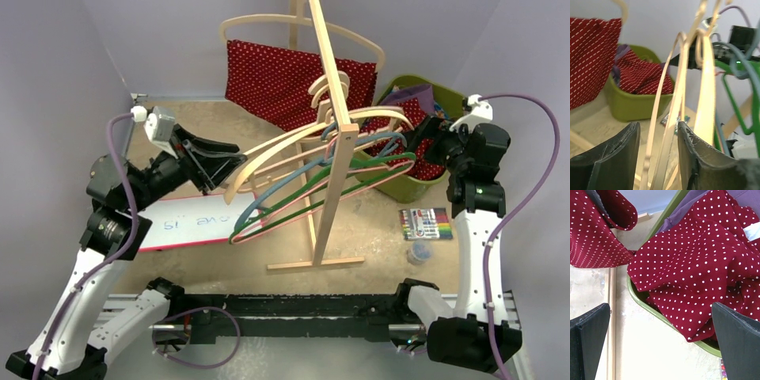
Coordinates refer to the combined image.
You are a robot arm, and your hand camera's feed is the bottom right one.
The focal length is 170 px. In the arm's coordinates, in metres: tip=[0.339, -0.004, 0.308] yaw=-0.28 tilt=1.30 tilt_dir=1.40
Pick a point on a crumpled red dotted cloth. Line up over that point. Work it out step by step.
Crumpled red dotted cloth: pixel (713, 265)
Where the gripper would land: (685, 324)
Error right in the image ≈ 0.045 m
Error up in the image ≈ 0.068 m
Image right, in the arm's axes = (cos(yaw), sin(yaw)) = (cos(-0.28), sin(-0.28)) = (0.961, -0.276)
Image up, in the arm's axes = (-sin(yaw), cos(yaw)) = (0.276, 0.961)
Move = error right * image right + error up * image up = 0.045 * (0.961, -0.276) + 0.068 * (0.276, 0.961) = (0.062, 0.053) m
New position = tip + move = (0.339, -0.004) + (0.062, 0.053) = (0.401, 0.049) m
Distance to move = sqrt(0.062^2 + 0.053^2) = 0.082 m
Lined up before the move (within 0.02 m)? 0.082 >= 0.02, so no
